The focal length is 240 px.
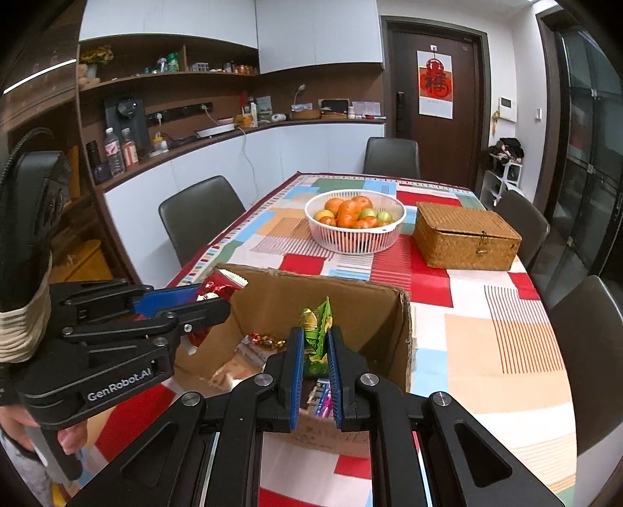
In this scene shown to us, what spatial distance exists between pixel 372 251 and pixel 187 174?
1.02m

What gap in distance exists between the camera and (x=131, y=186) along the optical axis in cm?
73.8

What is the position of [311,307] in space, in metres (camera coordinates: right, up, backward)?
(-0.005, -0.045, -0.279)

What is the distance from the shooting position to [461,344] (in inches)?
12.77

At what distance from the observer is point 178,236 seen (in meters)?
0.77

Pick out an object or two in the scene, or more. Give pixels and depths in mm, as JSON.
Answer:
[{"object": "box", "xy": [370, 312], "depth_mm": 259}, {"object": "green snack packet", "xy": [316, 332], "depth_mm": 118}]

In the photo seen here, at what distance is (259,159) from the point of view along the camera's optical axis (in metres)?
1.61

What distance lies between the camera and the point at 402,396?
0.07m

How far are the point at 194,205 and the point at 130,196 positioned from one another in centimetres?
31.5

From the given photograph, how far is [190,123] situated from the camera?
53.05 inches

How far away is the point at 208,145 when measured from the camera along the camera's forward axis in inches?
43.88

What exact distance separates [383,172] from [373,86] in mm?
910

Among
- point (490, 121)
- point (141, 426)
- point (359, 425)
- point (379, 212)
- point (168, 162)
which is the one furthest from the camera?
point (490, 121)

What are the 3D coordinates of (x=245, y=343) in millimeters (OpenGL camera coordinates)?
(-109, -116, -349)

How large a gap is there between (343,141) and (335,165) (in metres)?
0.22

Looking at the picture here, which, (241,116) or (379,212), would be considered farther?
(241,116)

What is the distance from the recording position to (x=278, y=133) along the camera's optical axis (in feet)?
5.86

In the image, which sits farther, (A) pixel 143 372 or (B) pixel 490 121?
(B) pixel 490 121
